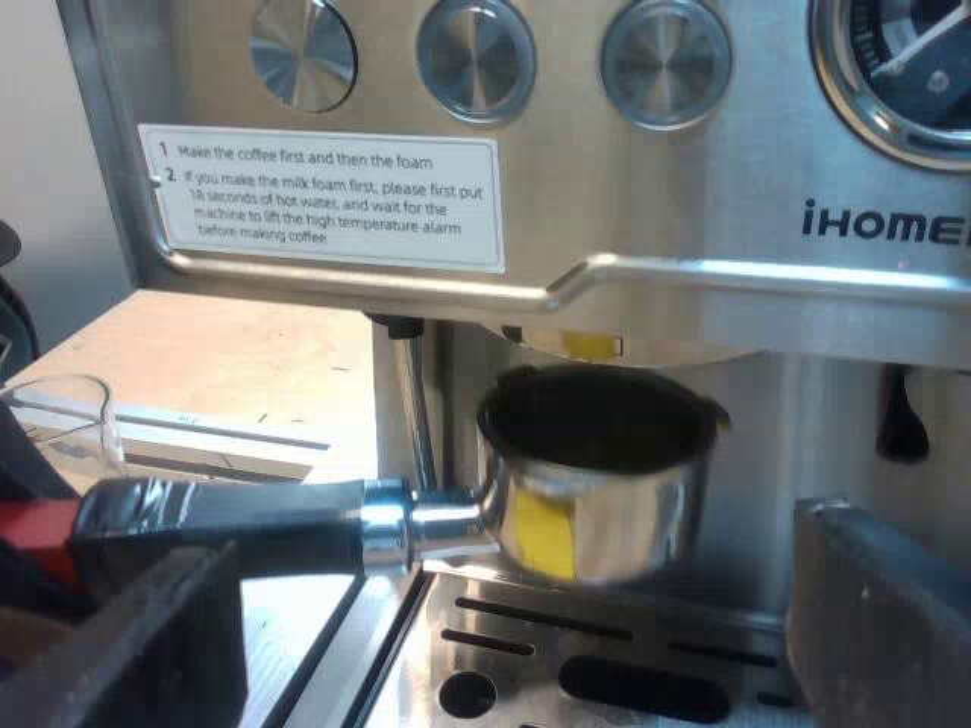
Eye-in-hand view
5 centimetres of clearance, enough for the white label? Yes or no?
Yes

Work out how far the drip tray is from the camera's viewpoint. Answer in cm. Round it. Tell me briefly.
Close to 32 centimetres.

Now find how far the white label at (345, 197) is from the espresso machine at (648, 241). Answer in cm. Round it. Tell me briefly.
Close to 6 centimetres.

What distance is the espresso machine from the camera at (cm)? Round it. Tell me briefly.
Around 16 centimetres.

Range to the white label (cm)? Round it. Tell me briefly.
Estimated at 17 centimetres.

